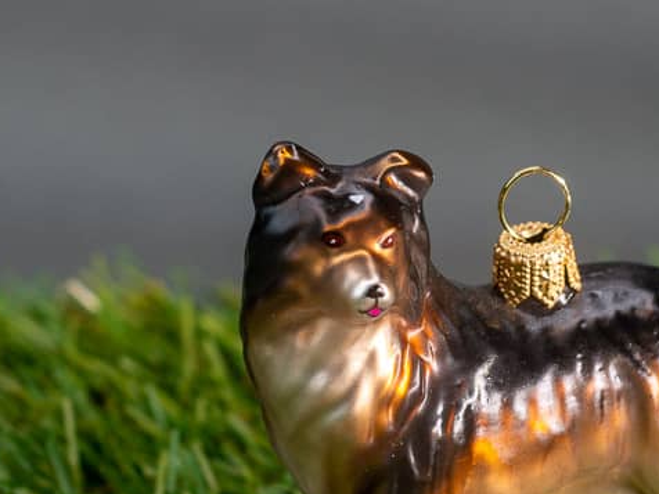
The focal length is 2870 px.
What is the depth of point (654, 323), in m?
0.425
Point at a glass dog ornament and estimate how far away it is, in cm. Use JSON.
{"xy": [496, 422], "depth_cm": 41.1}
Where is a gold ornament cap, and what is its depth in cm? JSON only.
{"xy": [535, 249], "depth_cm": 42.0}
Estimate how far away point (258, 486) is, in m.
0.485
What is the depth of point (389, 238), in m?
0.398
